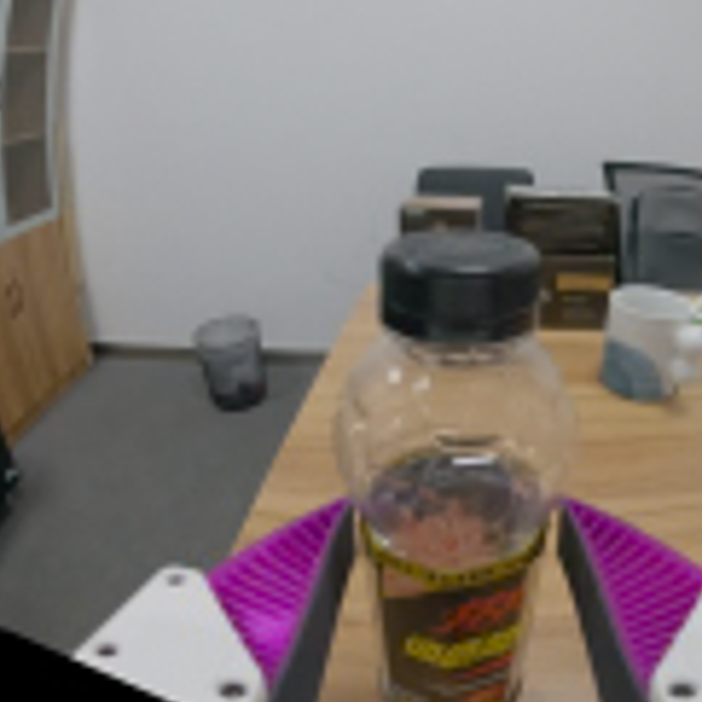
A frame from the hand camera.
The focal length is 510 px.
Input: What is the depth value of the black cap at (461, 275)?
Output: ~0.10 meters
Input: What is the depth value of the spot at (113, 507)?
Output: ~1.41 meters
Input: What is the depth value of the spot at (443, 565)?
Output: ~0.12 meters
